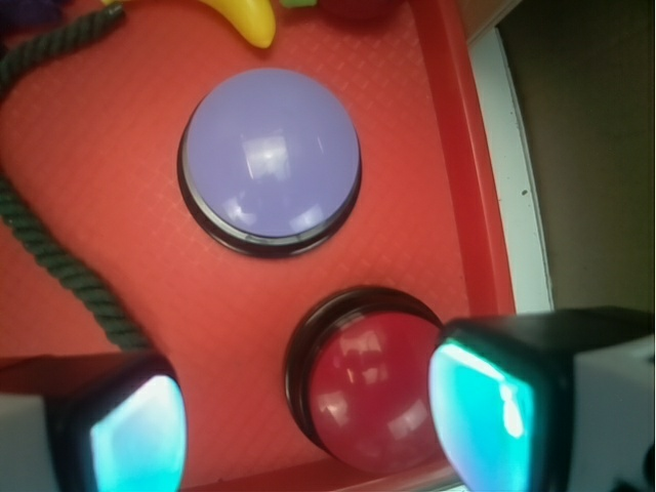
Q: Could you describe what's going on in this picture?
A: A red tray holds two domed buttons, one purple and one red, along with a dark green rope and a few colourful items at the top edge. Two gripper fingers with glowing bluish-green tips reach in from the bottom of the view.
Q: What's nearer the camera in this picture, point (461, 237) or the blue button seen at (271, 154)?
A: The blue button seen at (271, 154).
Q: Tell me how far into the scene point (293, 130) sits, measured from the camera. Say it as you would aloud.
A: One hundred thirty-six millimetres.
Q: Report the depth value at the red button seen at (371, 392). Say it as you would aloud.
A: One hundred thirty-nine millimetres.
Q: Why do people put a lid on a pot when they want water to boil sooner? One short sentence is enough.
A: The lid traps heat and steam, so the water warms up faster.
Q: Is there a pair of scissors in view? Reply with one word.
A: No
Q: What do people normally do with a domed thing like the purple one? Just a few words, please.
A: Press it, as a button
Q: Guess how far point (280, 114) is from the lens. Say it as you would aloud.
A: One hundred thirty-five millimetres.
